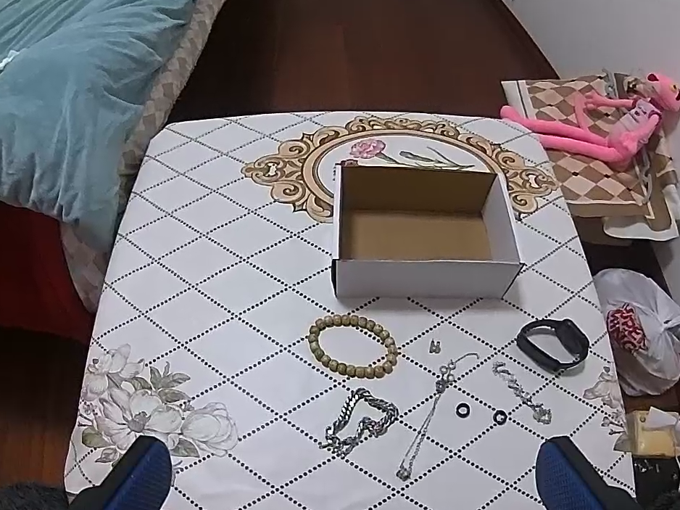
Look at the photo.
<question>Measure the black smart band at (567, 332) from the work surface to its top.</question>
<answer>about 17 millimetres</answer>
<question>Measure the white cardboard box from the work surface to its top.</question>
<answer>about 69 millimetres</answer>
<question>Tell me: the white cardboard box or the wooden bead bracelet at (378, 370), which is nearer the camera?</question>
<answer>the wooden bead bracelet</answer>
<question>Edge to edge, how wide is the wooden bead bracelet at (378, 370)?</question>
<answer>about 83 millimetres</answer>
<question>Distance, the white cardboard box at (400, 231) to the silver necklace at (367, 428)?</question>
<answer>about 222 millimetres</answer>
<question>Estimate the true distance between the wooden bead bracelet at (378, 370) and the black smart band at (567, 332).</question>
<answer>about 208 millimetres</answer>
